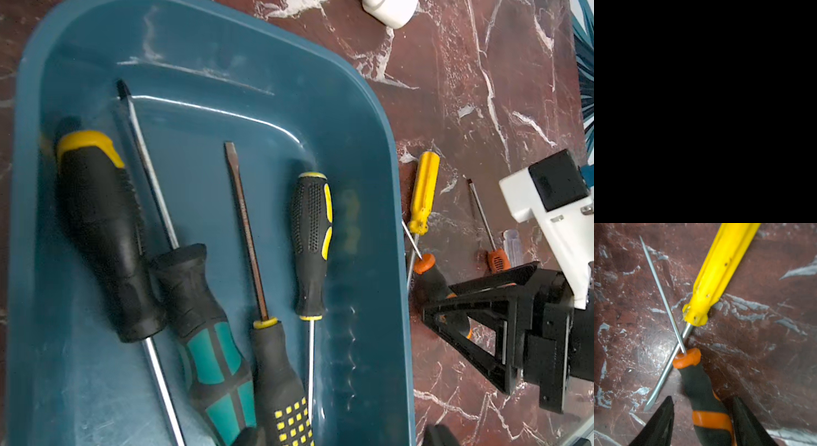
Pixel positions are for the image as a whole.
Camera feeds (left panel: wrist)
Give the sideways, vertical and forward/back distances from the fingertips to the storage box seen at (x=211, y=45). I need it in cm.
5.9 centimeters left / 8.3 centimeters up / 12.1 centimeters forward

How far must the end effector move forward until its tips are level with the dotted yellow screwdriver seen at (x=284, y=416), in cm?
6.9 centimeters

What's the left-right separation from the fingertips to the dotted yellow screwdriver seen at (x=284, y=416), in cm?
3.1 centimeters left

